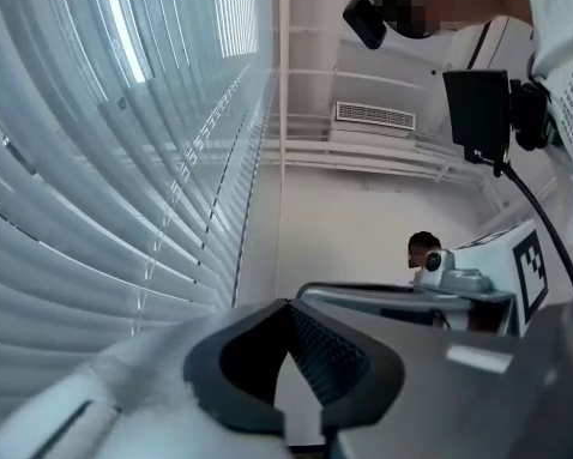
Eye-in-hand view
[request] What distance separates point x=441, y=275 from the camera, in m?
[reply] 0.12 m
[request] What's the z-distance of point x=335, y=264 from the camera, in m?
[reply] 1.58 m
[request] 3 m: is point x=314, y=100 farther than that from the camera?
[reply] no
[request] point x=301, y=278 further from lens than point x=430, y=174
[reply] no
